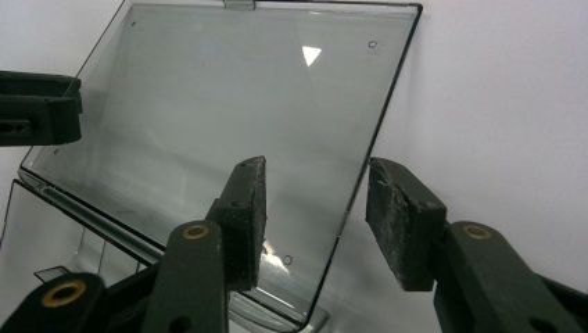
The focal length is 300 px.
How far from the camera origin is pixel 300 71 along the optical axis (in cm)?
14.1

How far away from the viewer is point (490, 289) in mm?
50

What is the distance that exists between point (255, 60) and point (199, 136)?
0.052 m

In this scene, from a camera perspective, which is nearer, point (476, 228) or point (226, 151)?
point (476, 228)

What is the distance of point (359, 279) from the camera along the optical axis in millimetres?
125

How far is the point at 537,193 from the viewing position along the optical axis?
0.100 metres

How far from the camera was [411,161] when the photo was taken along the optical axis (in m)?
0.119

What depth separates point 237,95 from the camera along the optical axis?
0.512 ft

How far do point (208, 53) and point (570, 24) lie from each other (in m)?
0.155

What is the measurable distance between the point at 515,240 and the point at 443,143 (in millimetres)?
41

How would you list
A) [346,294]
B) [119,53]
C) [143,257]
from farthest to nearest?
[119,53] > [346,294] > [143,257]

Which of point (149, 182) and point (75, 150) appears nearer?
point (149, 182)

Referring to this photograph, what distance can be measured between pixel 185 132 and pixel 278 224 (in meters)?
0.077

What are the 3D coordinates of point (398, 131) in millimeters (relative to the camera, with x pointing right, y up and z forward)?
(42, 14, 121)

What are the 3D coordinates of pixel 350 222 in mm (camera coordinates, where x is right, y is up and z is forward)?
(24, -24, 128)

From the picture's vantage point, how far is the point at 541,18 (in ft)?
0.336

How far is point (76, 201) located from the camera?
132 millimetres
